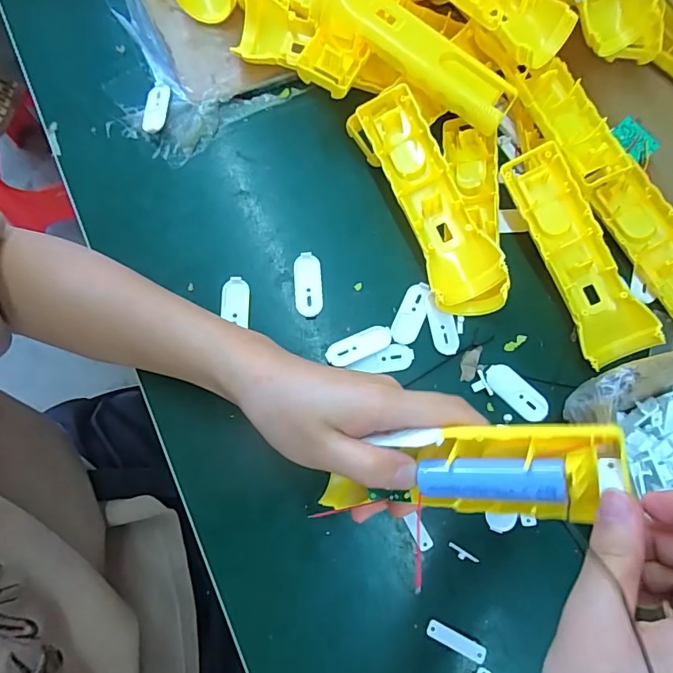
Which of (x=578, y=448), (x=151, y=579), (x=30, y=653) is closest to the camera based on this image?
(x=578, y=448)

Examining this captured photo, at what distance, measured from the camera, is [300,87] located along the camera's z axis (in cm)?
41.3

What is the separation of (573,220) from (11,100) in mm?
904

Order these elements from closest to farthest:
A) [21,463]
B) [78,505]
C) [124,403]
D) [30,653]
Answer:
1. [30,653]
2. [21,463]
3. [78,505]
4. [124,403]

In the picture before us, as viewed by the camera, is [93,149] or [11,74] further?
[11,74]

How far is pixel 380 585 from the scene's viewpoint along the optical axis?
299mm

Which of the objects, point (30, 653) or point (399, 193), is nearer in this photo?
point (30, 653)

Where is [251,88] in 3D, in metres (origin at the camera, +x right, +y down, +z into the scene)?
(-0.069, -0.207, 0.406)

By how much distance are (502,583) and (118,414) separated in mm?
372

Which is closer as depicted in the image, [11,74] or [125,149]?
[125,149]

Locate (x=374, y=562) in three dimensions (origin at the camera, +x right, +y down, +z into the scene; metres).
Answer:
(0.026, 0.150, 0.304)

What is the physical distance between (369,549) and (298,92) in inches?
14.60

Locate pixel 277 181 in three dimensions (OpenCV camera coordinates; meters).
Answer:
(-0.047, -0.127, 0.393)

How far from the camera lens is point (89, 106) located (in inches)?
16.22

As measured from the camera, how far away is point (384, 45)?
35.2cm

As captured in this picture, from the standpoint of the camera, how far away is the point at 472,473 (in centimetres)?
21.0

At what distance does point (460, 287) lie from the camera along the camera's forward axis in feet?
1.099

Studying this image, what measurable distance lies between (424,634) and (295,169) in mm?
354

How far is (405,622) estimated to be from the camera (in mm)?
291

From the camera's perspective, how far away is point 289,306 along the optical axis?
357 millimetres

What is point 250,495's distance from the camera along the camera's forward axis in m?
0.325

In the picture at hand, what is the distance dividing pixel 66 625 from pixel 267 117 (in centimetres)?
38.3

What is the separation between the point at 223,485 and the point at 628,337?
305 mm
